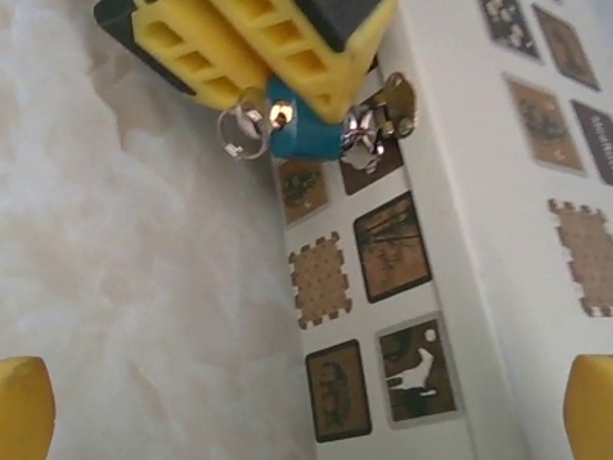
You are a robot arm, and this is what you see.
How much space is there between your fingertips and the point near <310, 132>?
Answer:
3.6 inches away.
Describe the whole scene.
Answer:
A yellow and black ridged structure is at the top, next to a small item with shiny metal parts. Below and to the right, a white surface is decorated with brown, black and beige picture squares. A pale, marbled surface fills the left side, and yellow tips show at the lower left and right edges.
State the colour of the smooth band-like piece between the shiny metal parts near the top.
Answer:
Teal blue
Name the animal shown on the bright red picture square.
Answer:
No picture square is bright red; they're mostly brown, black and beige.
